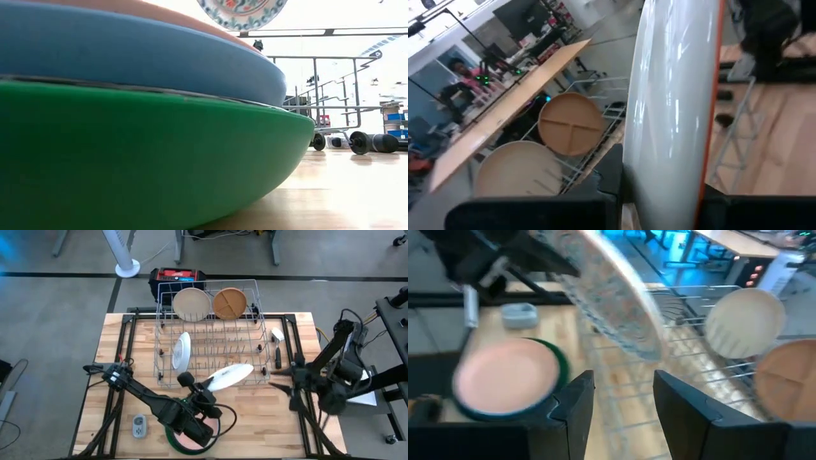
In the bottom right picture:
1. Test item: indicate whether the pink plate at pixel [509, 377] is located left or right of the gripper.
Left
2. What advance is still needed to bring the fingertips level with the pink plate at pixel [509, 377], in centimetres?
30.6cm
